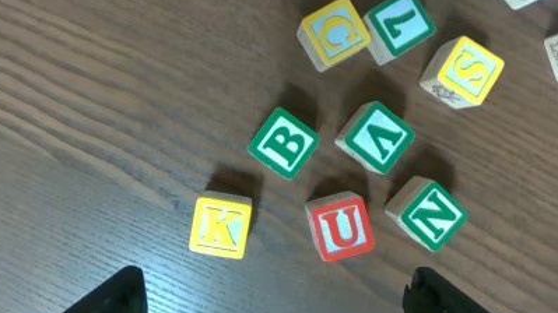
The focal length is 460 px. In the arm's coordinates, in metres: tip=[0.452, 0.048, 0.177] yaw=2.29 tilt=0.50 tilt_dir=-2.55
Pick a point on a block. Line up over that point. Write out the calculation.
Block: at (336, 211)
Going straight down, the gripper lands at: (252, 205)
Offset right in the picture ≈ 0.046 m
Offset up in the picture ≈ -0.002 m
Picture right, in the arm's axes = (cos(yaw), sin(yaw)) = (cos(2.29), sin(2.29)) = (-0.659, 0.752)
Picture up, in the arm's axes = (-sin(yaw), cos(yaw)) = (-0.752, -0.659)
Move = offset right × picture right + offset up × picture up = 0.046 × (-0.659, 0.752) + (-0.002) × (-0.752, -0.659) = (-0.029, 0.036) m
New position = tip + move = (0.452, 0.048) + (-0.029, 0.036) = (0.423, 0.084) m
Length of the move = √((-0.029)² + 0.036²) = 0.046 m
Lined up to begin with (within 0.02 m)? 0.046 ≥ 0.02, so no
